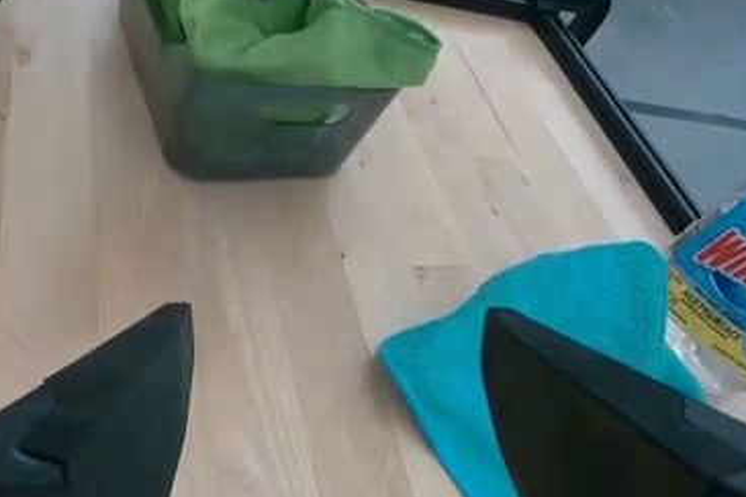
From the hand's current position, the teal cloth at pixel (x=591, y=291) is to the right.
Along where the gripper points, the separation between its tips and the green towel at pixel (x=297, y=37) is 229 mm.
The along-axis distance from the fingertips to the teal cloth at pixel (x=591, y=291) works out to 207 mm.
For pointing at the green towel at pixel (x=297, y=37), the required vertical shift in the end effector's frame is up.
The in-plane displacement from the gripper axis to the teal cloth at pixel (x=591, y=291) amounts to 147 mm to the right and 100 mm down.
